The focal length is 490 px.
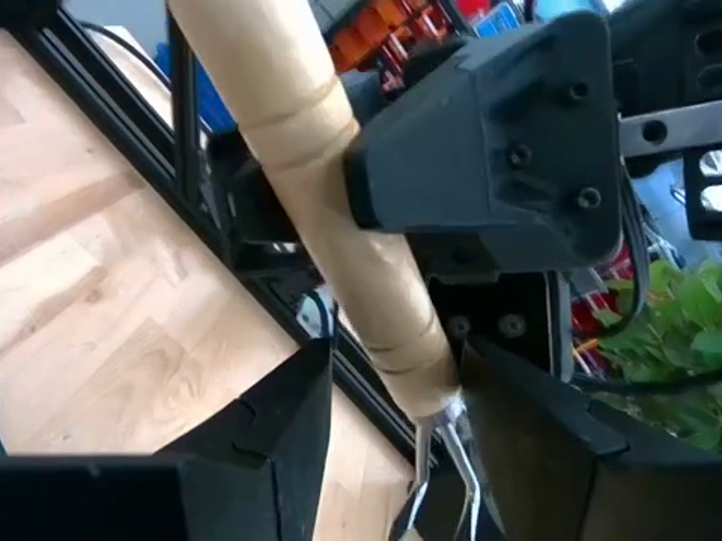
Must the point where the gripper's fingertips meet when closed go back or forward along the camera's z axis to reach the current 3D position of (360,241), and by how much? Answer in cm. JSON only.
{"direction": "back", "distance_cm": 2.8}

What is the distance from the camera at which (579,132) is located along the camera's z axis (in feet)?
0.360

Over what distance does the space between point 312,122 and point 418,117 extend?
0.069ft

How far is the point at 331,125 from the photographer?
0.241ft

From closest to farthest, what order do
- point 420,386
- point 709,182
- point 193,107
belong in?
point 420,386, point 709,182, point 193,107

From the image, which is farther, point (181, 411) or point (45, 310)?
point (181, 411)

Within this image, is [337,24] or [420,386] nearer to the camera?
[420,386]

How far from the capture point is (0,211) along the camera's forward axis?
341 millimetres

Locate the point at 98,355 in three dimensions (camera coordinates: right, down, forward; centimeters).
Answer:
(-19.1, 6.2, 34.5)

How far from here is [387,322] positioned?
0.090 m

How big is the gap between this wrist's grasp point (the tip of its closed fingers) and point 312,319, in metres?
0.461

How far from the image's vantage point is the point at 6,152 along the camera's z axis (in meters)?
0.370

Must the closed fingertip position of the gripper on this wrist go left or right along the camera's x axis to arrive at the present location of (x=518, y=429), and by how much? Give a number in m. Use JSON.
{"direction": "right", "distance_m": 0.018}

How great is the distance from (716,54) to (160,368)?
38.5cm

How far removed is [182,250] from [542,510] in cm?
46.1

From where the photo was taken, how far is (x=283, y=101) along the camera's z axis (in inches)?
2.72

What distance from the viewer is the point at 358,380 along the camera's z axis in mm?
589

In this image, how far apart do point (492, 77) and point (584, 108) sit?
25 mm

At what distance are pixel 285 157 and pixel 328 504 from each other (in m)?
0.454

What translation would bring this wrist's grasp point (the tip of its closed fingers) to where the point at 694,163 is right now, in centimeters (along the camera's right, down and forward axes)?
(7.6, -4.6, 1.4)

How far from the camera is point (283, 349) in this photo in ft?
1.734

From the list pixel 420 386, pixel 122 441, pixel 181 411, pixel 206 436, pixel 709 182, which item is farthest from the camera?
pixel 181 411

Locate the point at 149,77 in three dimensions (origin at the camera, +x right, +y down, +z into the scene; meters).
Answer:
(-0.258, -0.236, 0.580)

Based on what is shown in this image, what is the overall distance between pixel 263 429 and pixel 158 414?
0.339 m

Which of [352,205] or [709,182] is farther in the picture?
[709,182]

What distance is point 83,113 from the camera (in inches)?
18.33

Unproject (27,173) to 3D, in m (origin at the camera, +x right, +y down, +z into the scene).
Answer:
(-0.267, -0.078, 0.376)
